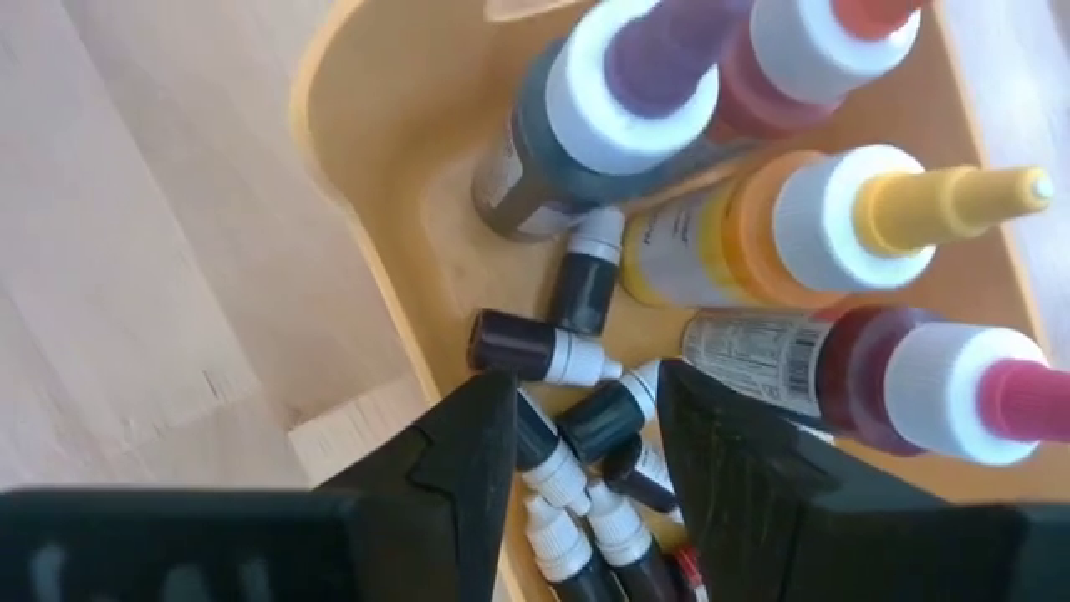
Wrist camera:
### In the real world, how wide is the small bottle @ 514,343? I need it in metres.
0.017 metres.

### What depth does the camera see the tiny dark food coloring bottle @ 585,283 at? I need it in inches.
6.9 inches.

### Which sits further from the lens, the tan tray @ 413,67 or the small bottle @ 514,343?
The small bottle.

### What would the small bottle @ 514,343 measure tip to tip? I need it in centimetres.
5.1 centimetres.

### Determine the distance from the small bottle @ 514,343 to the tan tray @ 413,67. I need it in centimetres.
8.3 centimetres.

